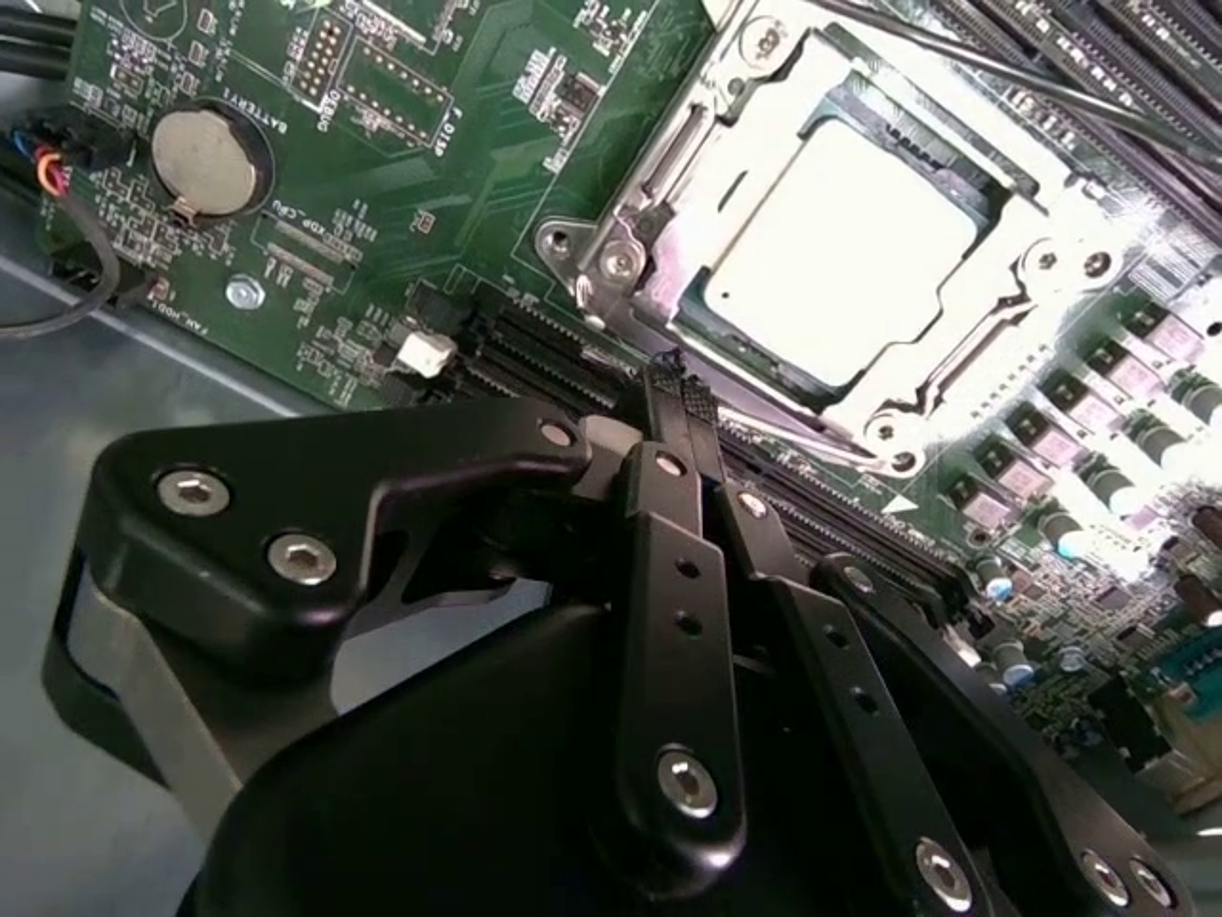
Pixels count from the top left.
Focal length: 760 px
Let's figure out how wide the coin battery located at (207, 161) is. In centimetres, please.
2.3 centimetres.

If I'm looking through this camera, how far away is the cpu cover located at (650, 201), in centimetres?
14.5 centimetres.

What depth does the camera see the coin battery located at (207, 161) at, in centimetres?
14.5 centimetres.

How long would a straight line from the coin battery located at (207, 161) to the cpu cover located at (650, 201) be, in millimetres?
86 millimetres.

